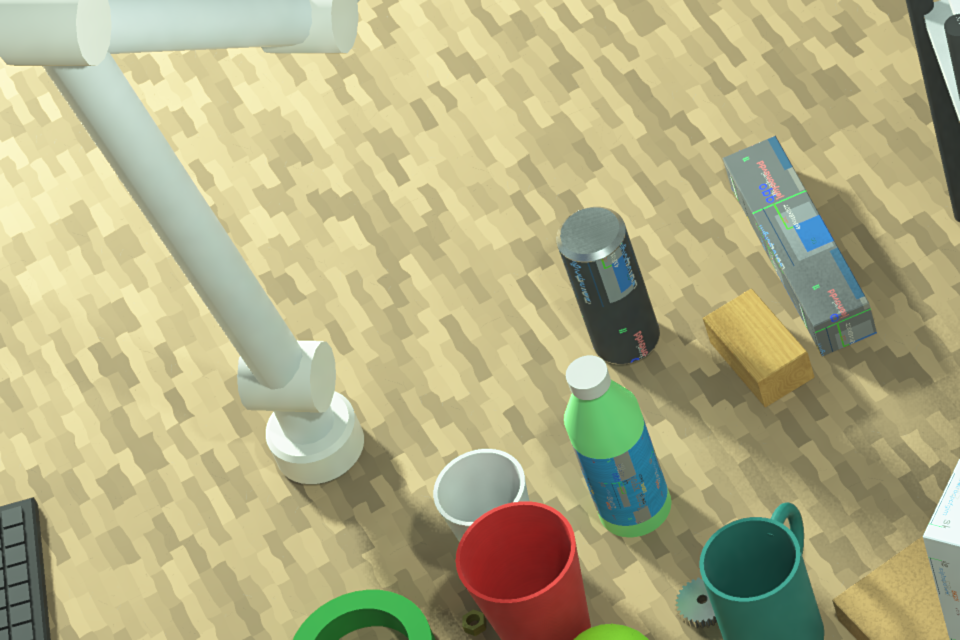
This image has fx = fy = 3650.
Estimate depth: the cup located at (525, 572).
around 2.65 metres
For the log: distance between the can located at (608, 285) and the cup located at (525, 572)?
around 0.23 metres
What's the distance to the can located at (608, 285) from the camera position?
around 2.72 metres
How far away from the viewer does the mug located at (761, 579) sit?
around 2.61 metres
